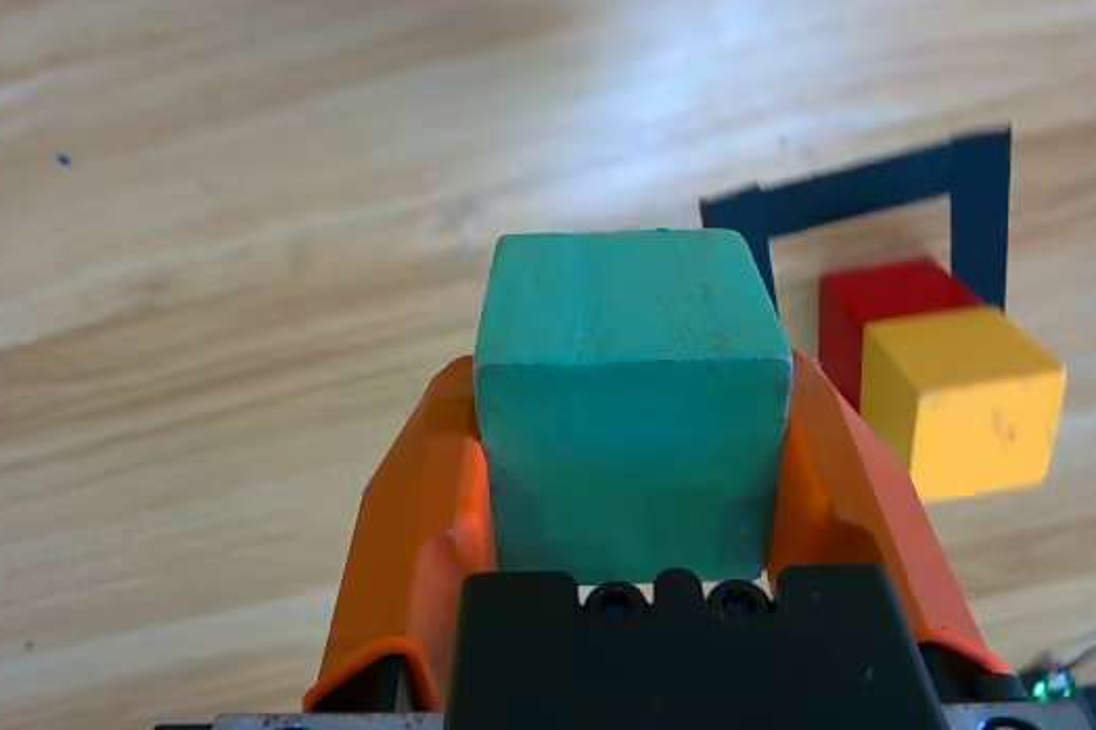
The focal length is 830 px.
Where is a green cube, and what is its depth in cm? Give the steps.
Position in the image: (630, 402)
Edge pixels: (477, 406), (789, 406)
Span in pixels = 789 − 477 = 312 px
Real span ≈ 4.2 cm
Distance from the camera = focal length × real span ÷ span in pixels = 830 × 4.2 ÷ 312 = 11.2 cm
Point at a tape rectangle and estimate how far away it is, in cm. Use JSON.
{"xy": [975, 197], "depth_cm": 27.6}
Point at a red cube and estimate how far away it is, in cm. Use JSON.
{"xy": [885, 304], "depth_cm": 26.3}
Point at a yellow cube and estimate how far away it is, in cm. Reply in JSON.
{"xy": [965, 402], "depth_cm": 21.9}
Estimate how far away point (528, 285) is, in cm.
12.2
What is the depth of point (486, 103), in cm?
25.1
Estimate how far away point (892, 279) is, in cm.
27.6
